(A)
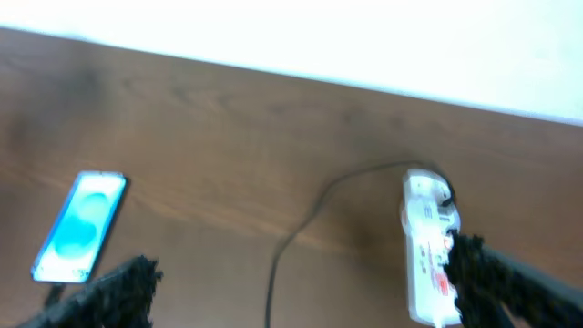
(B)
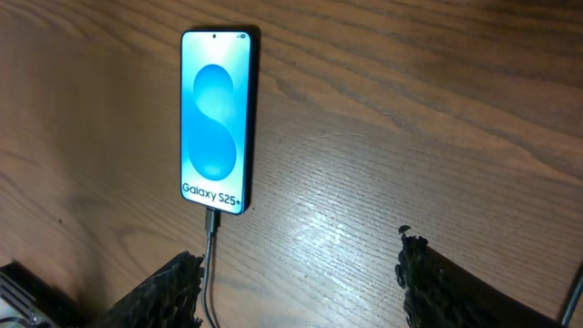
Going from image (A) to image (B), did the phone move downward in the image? no
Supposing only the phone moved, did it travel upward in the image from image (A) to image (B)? yes
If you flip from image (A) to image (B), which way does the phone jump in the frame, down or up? up
